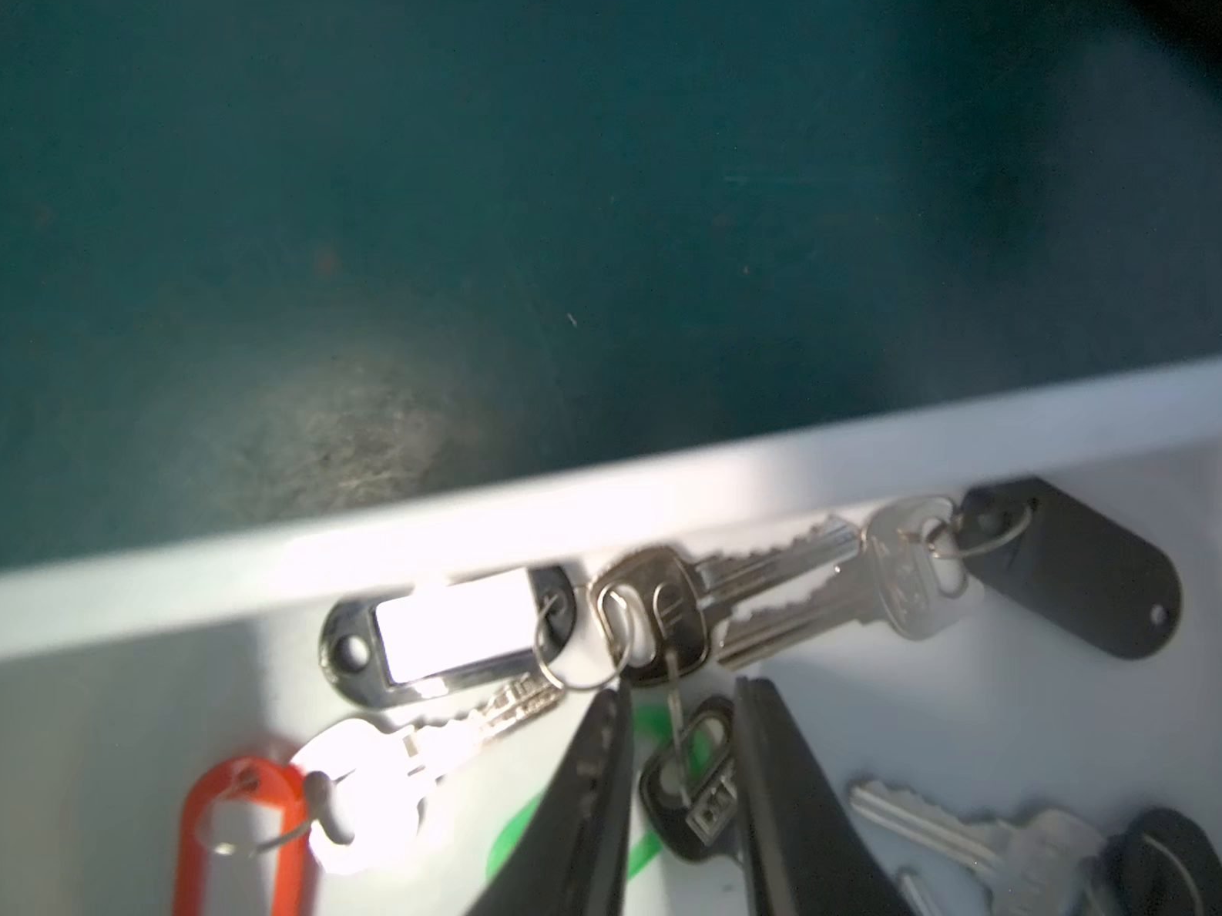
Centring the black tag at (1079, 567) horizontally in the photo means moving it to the left.
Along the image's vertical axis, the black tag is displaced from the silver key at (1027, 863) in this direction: up.
